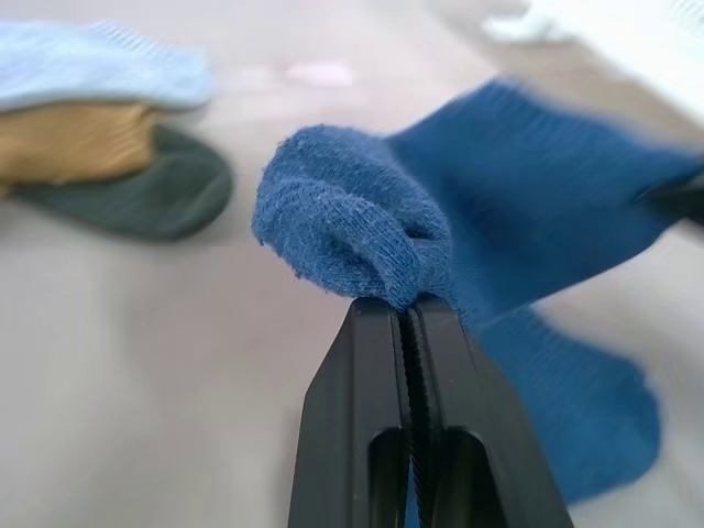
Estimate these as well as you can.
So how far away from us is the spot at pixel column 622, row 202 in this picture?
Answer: Around 14.6 cm.
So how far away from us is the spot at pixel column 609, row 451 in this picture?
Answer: Around 17.7 cm.
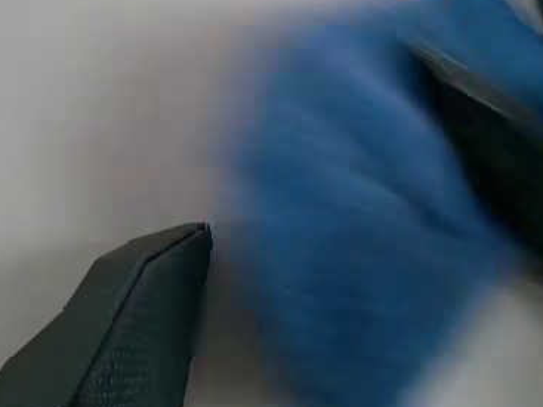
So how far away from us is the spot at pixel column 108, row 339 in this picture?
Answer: Around 6.8 cm.
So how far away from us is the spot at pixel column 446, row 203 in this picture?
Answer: Around 10.5 cm.
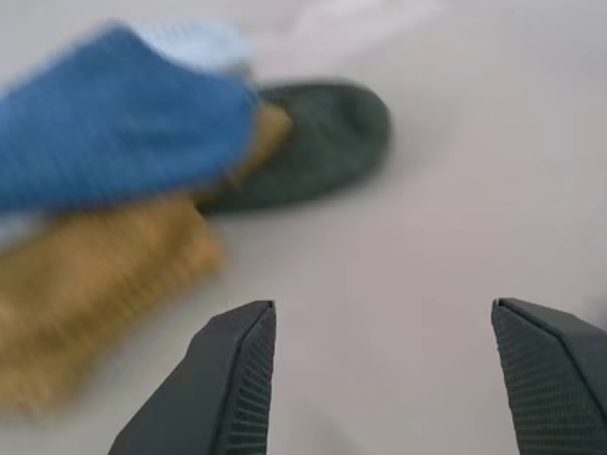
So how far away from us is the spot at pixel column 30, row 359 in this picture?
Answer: Around 15.7 cm.
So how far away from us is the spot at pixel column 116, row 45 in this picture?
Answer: Around 22.7 cm.
